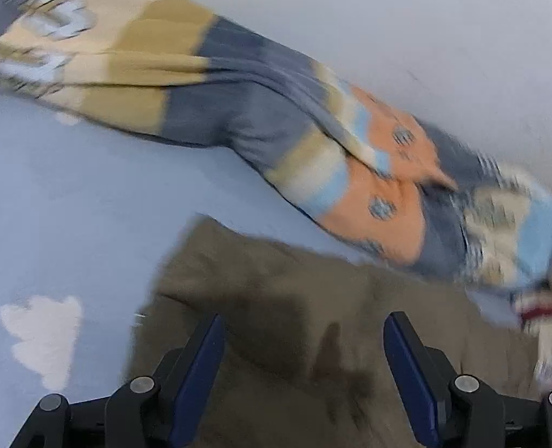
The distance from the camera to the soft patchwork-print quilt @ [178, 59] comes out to 37.6 cm.
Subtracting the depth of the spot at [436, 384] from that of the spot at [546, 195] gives 54.6 cm.
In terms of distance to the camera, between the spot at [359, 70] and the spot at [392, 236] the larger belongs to the spot at [359, 70].
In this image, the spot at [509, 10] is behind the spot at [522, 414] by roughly 53.9 cm.
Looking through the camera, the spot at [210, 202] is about 41.8 cm away.
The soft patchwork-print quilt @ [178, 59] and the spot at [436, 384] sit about 42.8 cm from each other.
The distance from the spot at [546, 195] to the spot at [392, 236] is 51.0 cm.
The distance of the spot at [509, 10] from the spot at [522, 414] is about 100.1 cm.
